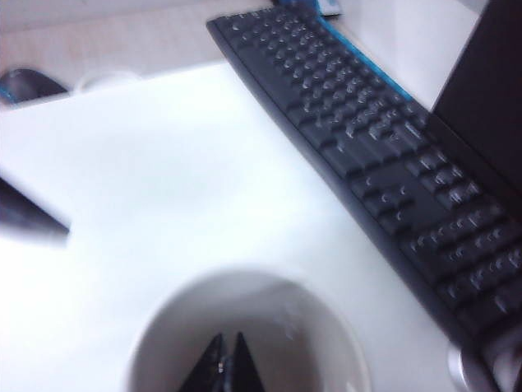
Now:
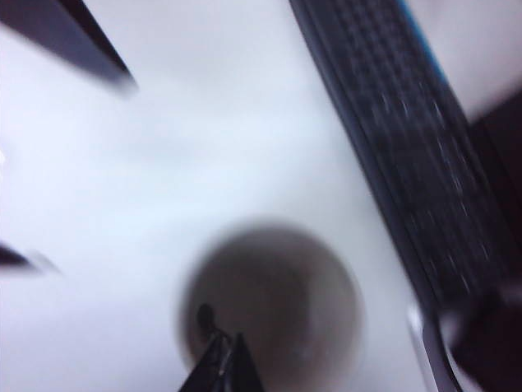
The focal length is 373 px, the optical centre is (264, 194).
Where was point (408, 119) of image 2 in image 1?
[381, 145]
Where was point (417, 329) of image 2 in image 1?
[461, 379]
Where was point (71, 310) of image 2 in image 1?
out of view
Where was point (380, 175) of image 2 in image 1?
[363, 207]
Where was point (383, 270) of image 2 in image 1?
[399, 314]
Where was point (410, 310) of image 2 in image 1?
[450, 357]
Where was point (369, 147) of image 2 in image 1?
[344, 182]
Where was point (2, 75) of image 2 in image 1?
out of view
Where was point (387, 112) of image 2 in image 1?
[356, 144]
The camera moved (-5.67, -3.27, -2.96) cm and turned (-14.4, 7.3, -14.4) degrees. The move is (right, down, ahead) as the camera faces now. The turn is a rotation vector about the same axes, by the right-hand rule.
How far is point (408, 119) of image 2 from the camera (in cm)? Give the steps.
In image 1: (381, 145)
Lens distortion: small
Corrected for the turn = (381, 145) rotated by (14.4, -7.3, 14.4) degrees = (356, 75)
Parallax in x = 356 − 408 = -52 px
Pixels from centre = 356 − 264 = 92 px
Depth = (focal length × move right − pixels from centre × move ahead) ÷ parallax = (373 × (-5.67) − 92 × (-2.96)) ÷ (-52) = (-2114.91 − (-272.32)) ÷ (-52) = -1842.59 ÷ (-52) = 35.4 cm
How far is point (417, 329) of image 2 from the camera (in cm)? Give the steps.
In image 1: (461, 379)
Lens distortion: small
Corrected for the turn = (461, 379) rotated by (14.4, -7.3, 14.4) degrees = (356, 299)
Parallax in x = 356 − 417 = -61 px
Pixels from centre = 356 − 264 = 92 px
Depth = (focal length × move right − pixels from centre × move ahead) ÷ parallax = (373 × (-5.67) − 92 × (-2.96)) ÷ (-61) = (-2114.91 − (-272.32)) ÷ (-61) = -1842.59 ÷ (-61) = 30.2 cm
